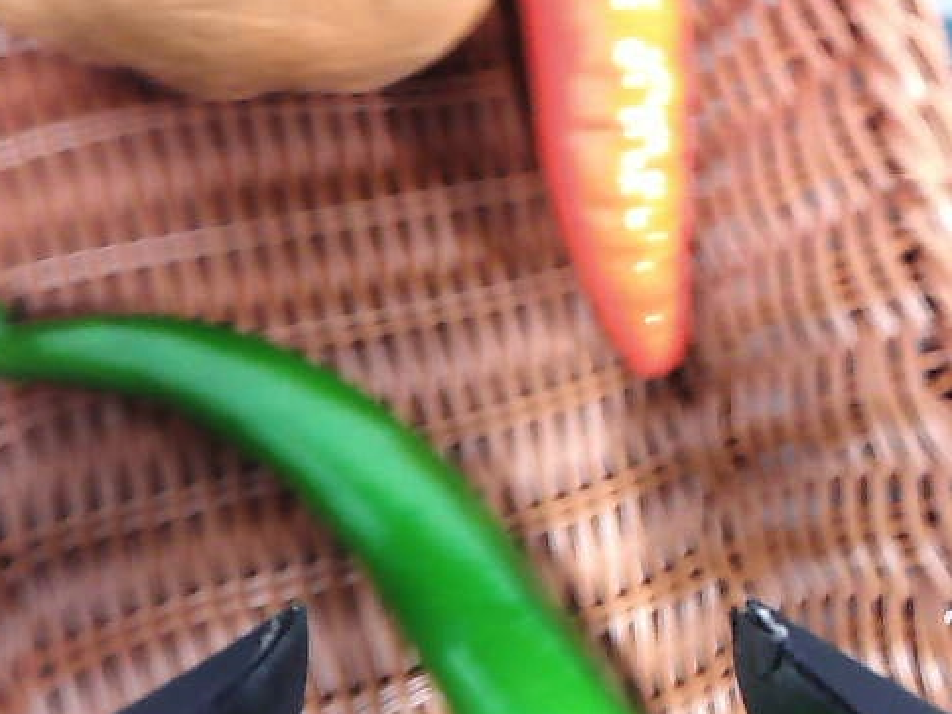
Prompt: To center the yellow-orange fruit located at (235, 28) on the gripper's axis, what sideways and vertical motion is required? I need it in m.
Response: Left by 0.04 m / up by 0.08 m

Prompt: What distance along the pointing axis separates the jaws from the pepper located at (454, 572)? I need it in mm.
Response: 13 mm

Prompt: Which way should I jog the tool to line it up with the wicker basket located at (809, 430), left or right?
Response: Right

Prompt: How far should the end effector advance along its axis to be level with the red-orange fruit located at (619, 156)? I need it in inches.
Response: 2 in

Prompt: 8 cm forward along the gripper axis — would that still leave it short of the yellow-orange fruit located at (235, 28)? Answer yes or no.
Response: No

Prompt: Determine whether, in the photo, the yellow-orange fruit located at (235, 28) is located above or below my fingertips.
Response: Above

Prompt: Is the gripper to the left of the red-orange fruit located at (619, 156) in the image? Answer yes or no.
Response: Yes

